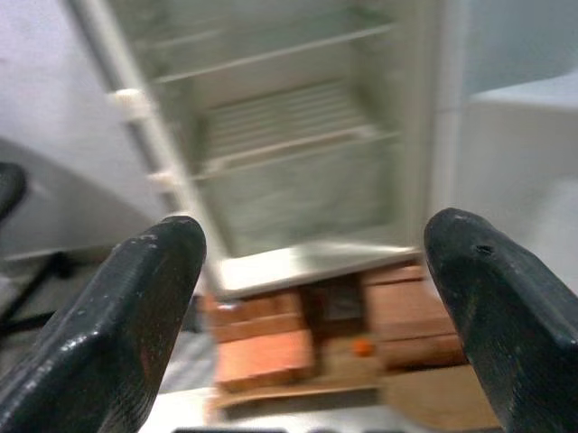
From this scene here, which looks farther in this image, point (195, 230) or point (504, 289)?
point (195, 230)

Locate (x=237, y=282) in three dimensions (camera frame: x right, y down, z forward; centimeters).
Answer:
(-10.4, 13.0, 73.6)

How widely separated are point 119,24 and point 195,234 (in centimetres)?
45.7

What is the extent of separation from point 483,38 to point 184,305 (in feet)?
1.24

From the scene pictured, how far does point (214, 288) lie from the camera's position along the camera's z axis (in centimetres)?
71.2

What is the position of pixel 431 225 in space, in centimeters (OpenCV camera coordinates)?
(3.9, 0.2, 9.9)

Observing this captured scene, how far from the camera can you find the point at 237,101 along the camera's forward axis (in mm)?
842

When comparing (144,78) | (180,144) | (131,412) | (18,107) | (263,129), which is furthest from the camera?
(18,107)

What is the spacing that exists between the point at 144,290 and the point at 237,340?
31.74 inches

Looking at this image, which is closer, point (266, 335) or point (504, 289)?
point (504, 289)

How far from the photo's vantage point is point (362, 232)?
79.3 cm

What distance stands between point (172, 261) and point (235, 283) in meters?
0.67

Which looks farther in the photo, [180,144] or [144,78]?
[180,144]

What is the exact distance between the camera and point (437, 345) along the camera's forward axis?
27.36 inches

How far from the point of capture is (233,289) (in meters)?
0.72

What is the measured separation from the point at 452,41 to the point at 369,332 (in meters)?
0.66

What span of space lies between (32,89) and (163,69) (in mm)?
545

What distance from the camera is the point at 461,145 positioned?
1.306ft

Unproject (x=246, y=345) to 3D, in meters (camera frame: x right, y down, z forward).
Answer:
(-0.095, 0.282, 0.810)

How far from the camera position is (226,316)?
2.549 ft

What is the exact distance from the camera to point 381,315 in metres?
0.69

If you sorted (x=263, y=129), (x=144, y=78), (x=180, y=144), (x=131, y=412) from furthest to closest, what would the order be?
(x=263, y=129)
(x=180, y=144)
(x=144, y=78)
(x=131, y=412)

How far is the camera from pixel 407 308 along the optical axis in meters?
0.69
